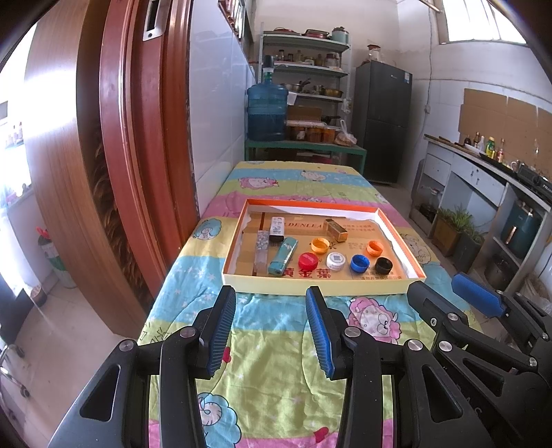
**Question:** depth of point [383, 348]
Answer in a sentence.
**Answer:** From where the picture was taken, point [383, 348] is about 7.0 centimeters away.

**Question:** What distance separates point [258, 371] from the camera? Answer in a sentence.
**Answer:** Measured from the camera, point [258, 371] is 18.9 centimeters away.

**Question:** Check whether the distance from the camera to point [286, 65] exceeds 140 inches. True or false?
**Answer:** False.

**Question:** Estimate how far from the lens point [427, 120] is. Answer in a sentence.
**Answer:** Point [427, 120] sits 166.1 centimeters from the camera.

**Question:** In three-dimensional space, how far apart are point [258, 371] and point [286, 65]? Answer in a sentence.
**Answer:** Going straight from point [258, 371] to point [286, 65] covers 257.6 centimeters.

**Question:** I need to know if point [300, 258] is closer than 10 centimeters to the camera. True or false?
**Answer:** False.

